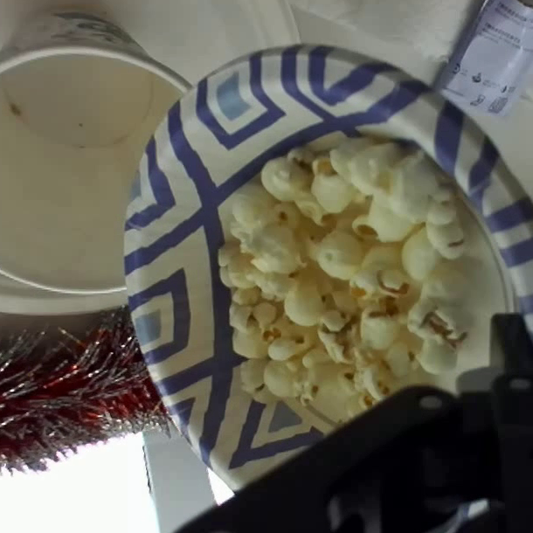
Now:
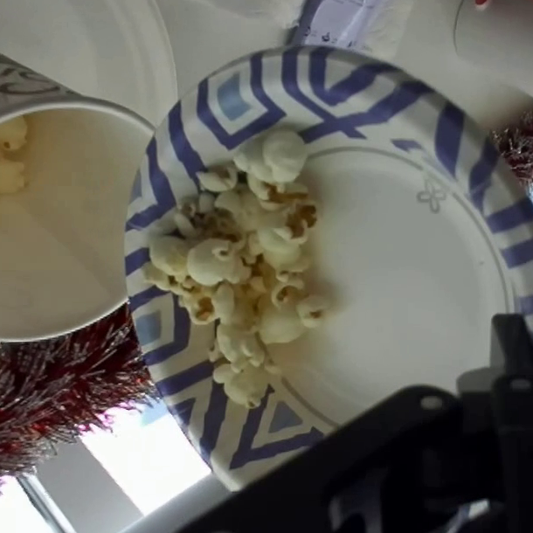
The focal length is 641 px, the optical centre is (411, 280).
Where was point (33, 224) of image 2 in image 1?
[122, 196]
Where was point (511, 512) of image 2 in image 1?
on the gripper
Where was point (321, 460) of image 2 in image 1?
on the gripper
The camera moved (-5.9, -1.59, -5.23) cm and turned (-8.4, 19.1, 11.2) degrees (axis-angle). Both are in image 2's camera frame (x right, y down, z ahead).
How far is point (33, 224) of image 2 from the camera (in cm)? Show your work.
Match in image 1: (122, 196)
Lens distortion: small
With the camera's turn undone = (122, 196) rotated by (8.4, -19.1, -11.2) degrees = (-234, 163)
Disparity in x = -234 − 33 = -267 px
Pixels from centre = -234 − 411 = -645 px
Depth = (focal length × move right − pixels from centre × move ahead) / disparity = (641 × (-5.9) − (-645) × (-5.23)) / (-267) = (-3781.9 − 3373.35) / (-267) = -7155.25 / (-267) = 26.8 cm
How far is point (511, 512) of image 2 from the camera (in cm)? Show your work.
Match in image 1: it moves with the camera, so can't triangulate
Depth ≈ 8.4 cm
